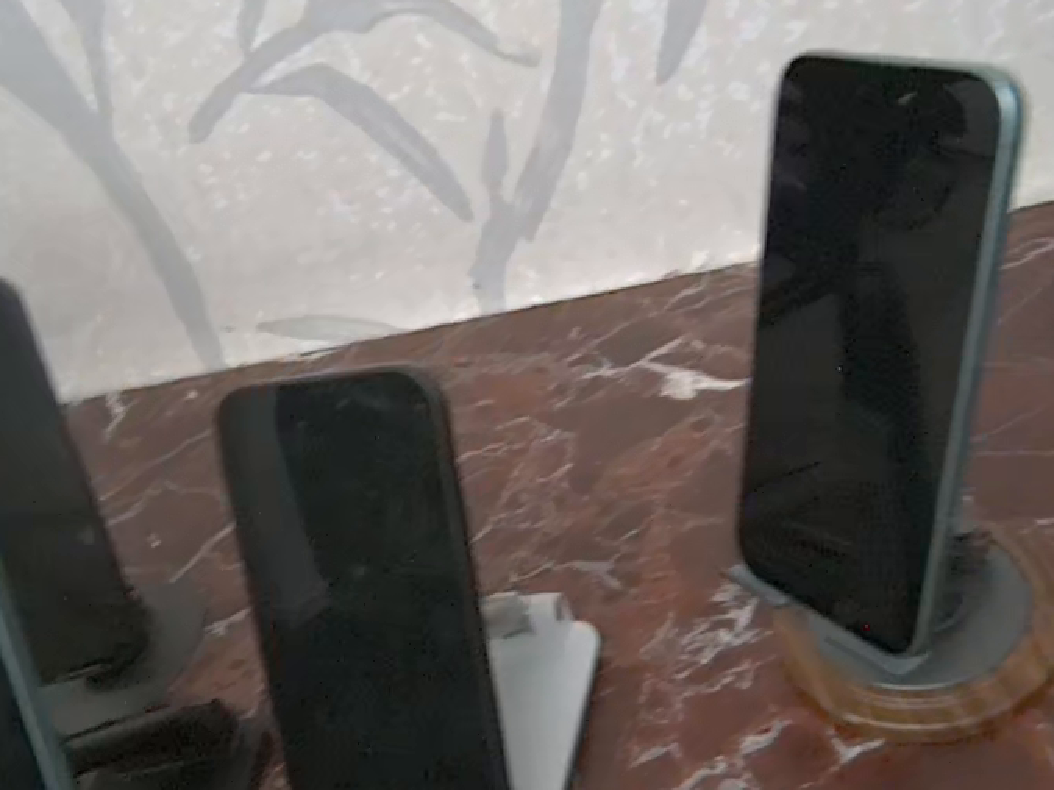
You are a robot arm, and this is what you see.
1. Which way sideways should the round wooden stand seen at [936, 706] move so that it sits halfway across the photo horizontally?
left
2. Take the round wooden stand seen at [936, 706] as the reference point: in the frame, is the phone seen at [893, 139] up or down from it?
up
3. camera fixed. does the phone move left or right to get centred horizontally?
left
